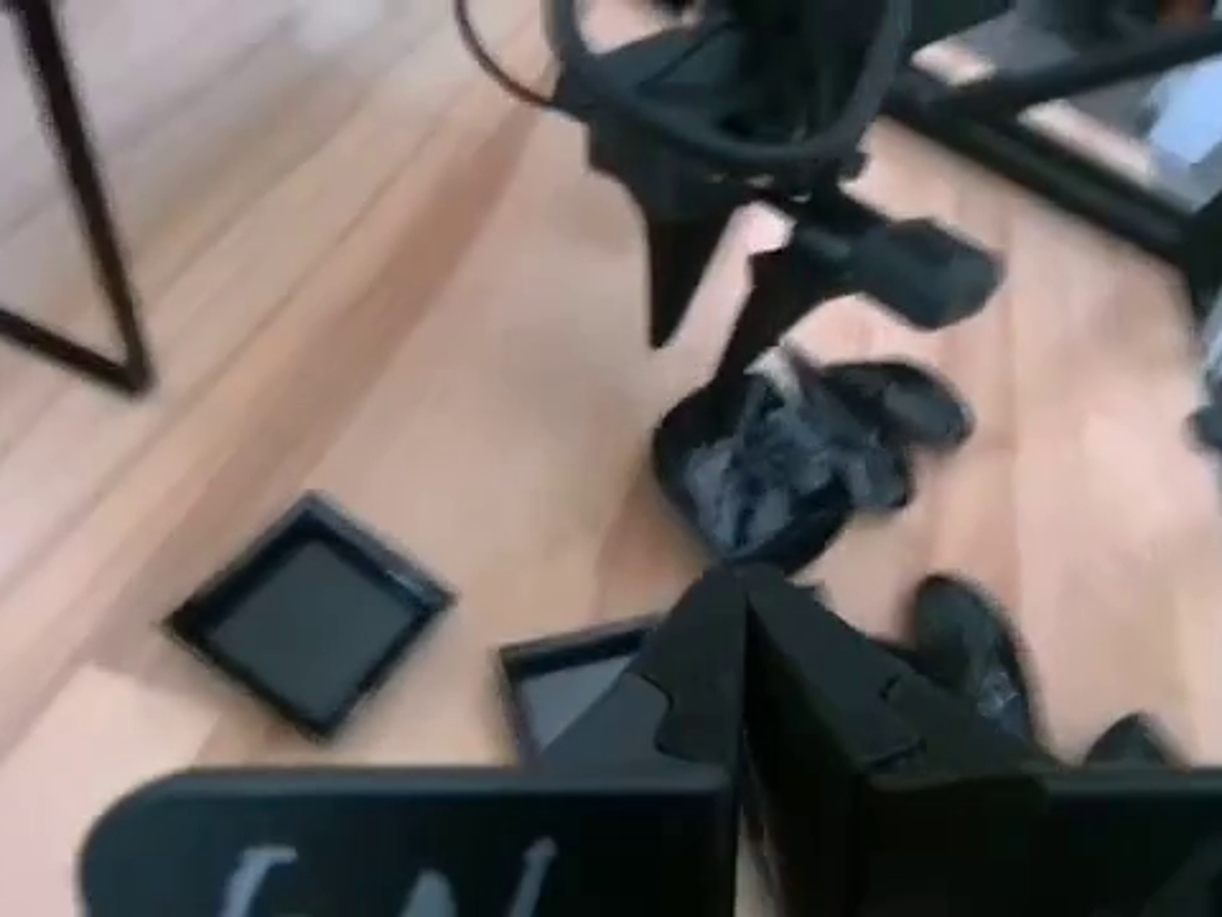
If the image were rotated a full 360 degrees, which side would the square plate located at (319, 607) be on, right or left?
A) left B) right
A
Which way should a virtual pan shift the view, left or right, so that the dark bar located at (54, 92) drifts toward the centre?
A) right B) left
B
